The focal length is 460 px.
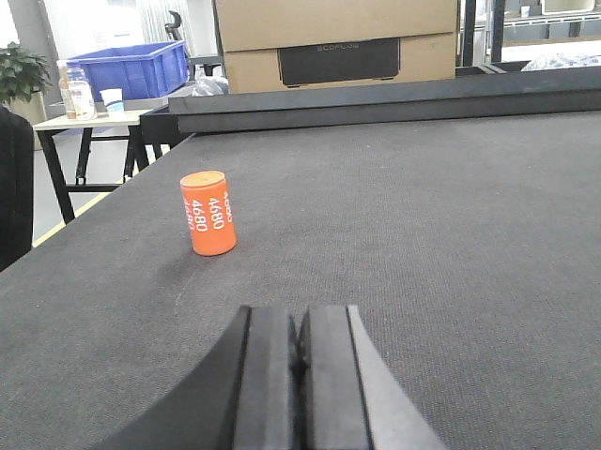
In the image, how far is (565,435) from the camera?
0.254 metres

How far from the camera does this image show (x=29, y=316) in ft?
1.318

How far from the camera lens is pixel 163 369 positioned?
1.057 feet

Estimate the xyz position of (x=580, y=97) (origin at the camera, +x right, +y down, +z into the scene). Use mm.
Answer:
(545, -202, 887)

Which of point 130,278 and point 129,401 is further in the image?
point 130,278

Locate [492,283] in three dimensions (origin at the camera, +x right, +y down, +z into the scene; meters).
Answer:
(0.167, 0.066, 0.390)

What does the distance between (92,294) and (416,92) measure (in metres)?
0.734

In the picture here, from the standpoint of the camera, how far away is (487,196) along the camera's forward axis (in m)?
0.560

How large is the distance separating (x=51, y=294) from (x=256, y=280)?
193 mm

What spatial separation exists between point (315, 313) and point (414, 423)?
1.42 inches

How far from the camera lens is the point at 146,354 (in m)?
0.340

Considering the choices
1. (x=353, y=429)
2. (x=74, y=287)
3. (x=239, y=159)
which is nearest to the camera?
(x=353, y=429)

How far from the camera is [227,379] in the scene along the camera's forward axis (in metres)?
0.085

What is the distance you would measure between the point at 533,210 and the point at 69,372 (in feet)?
1.549

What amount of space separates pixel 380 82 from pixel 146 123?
0.817 m

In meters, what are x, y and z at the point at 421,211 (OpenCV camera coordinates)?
(0.148, 0.008, 0.535)

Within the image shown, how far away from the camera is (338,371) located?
3.45 inches

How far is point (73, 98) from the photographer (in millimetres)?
1529

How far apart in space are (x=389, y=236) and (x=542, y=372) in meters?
0.209

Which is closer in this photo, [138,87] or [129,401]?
[129,401]

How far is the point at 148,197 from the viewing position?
67.0 cm

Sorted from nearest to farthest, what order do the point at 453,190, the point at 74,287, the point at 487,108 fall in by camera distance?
the point at 74,287
the point at 453,190
the point at 487,108

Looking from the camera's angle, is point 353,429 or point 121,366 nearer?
point 353,429
